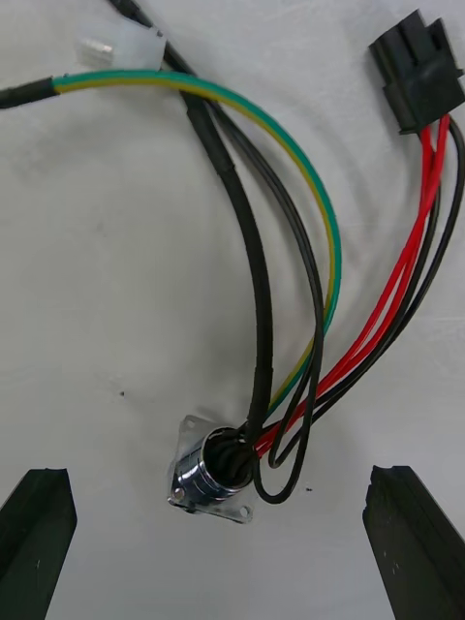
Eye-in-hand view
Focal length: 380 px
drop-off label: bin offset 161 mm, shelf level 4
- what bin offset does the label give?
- 161 mm
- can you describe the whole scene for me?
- a wiring harness is spread out on a whitish surface, with red, black and green-yellow wires running out of a round metal connector. a black plastic plug is at the upper right and a whitish, see-through connector is at the upper left. two dark gripper fingers poke in at the bottom corners.
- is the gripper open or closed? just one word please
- open
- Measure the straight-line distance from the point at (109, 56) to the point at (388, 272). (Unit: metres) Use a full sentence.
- distance from the point at (109, 56) to the point at (388, 272) is roughly 0.115 m
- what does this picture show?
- a bundle of wires with connectors, including a round metal one with a flange, lying on a pale surface between two dark gripper fingers.
